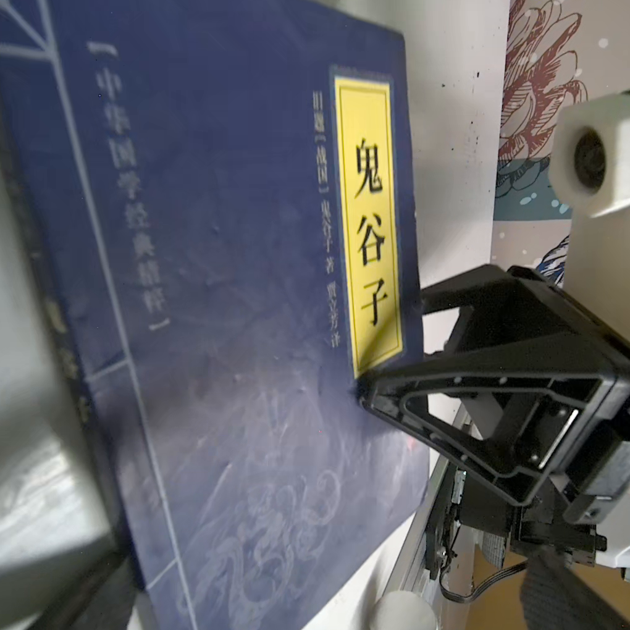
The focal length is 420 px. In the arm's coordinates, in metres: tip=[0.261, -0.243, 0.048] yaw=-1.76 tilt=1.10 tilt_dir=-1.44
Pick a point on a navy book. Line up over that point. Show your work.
Navy book: at (197, 109)
Where the gripper would land: (216, 532)
Offset right in the picture ≈ -0.003 m
Offset up in the picture ≈ 0.094 m
Picture right, in the arm's axes = (cos(yaw), sin(yaw)) = (cos(-1.76), sin(-1.76)) = (-0.188, -0.982)
Picture up, in the arm's axes = (-sin(yaw), cos(yaw)) = (0.982, -0.188)
Move = offset right × picture right + offset up × picture up = -0.003 × (-0.188, -0.982) + 0.094 × (0.982, -0.188) = (0.093, -0.015) m
Target = tip + move = (0.261, -0.243) + (0.093, -0.015) = (0.354, -0.258) m
Length of the move = √(0.093² + (-0.015)²) = 0.094 m
Lined up to begin with (within 0.02 m)? 0.094 ≥ 0.02, so no
